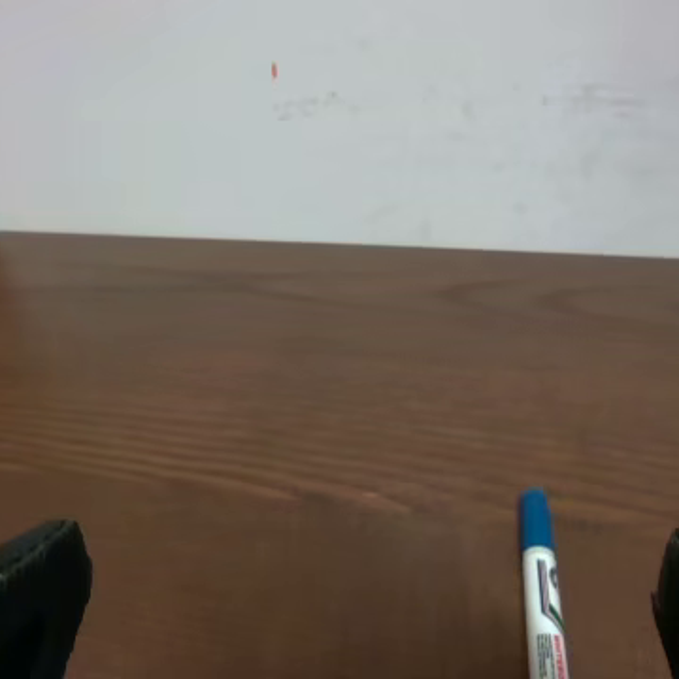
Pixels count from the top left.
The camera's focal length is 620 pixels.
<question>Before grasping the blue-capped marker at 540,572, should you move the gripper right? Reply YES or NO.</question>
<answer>YES</answer>
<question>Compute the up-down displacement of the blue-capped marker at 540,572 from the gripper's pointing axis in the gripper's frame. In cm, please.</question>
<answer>13.6 centimetres down</answer>
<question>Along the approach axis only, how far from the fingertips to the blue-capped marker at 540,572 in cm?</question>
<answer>about 12.5 centimetres</answer>
